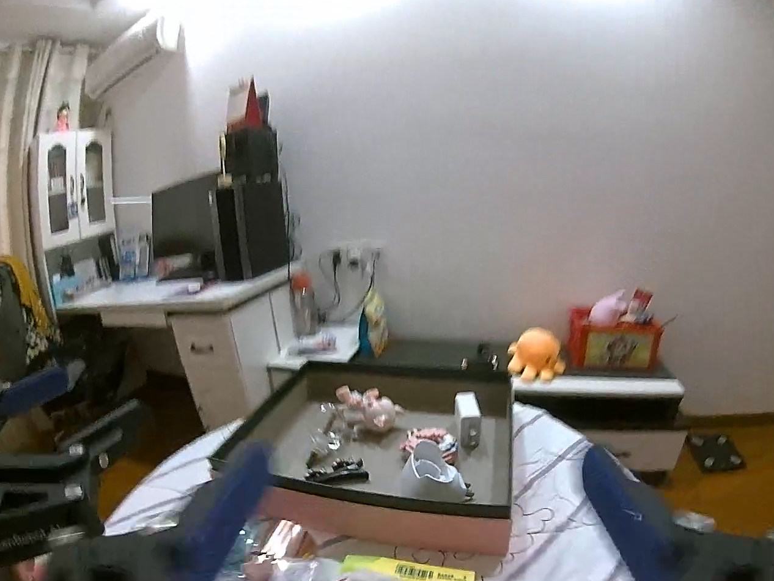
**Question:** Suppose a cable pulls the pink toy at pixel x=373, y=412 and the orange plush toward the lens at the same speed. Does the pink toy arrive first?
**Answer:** Yes.

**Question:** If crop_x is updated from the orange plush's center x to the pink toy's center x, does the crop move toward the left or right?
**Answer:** Left.

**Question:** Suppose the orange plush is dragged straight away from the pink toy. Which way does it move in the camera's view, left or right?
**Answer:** Right.

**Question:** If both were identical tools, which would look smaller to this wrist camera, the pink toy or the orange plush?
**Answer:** The orange plush.

